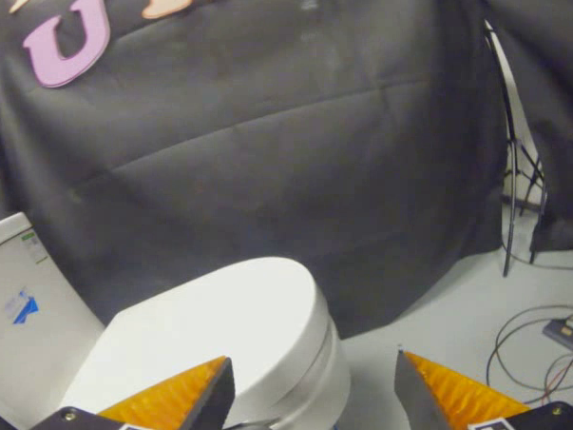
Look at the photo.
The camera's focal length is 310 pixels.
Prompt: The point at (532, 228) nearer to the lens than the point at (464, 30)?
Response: no

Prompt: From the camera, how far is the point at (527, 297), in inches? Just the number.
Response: 24.2

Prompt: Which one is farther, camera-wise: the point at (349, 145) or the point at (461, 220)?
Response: point at (461, 220)

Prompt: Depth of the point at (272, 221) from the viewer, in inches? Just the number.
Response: 28.3

